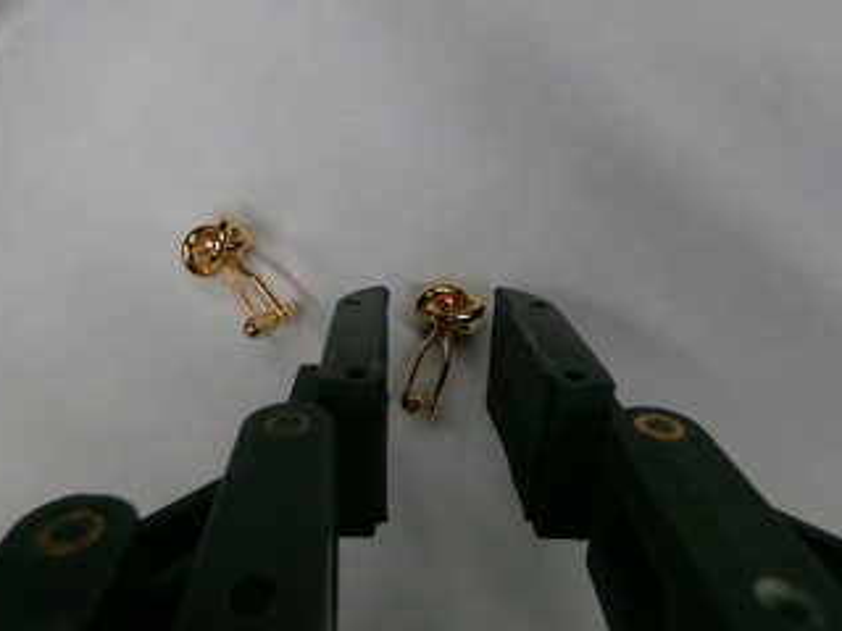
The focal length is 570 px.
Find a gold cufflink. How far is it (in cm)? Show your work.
Pixel: (217, 243)
Edges: (203, 226), (272, 332)
Apparent size = √((272 − 203)² + (332 − 226)²) = 126 px
True size ≈ 2.4 cm
Distance from the camera = focal length × true size / apparent size = 570 × 2.4 / 126 = 10.9 cm
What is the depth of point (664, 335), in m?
0.114
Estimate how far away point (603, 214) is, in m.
0.113
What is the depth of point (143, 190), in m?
0.119
